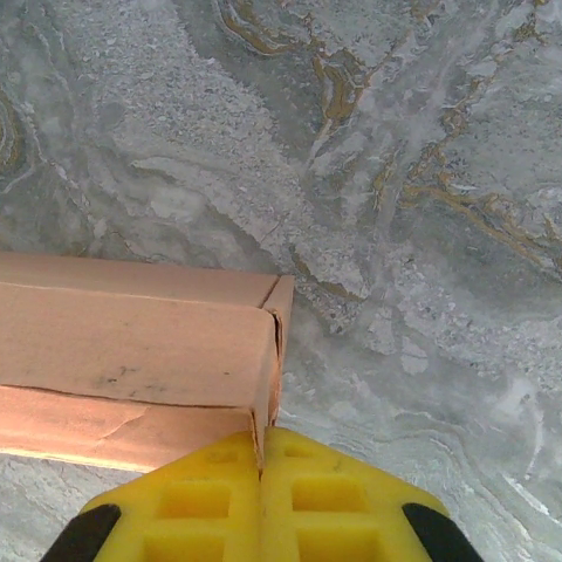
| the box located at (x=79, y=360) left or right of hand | Left. |
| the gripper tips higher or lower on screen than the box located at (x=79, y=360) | Lower. |
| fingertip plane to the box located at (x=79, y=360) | 1 cm. |
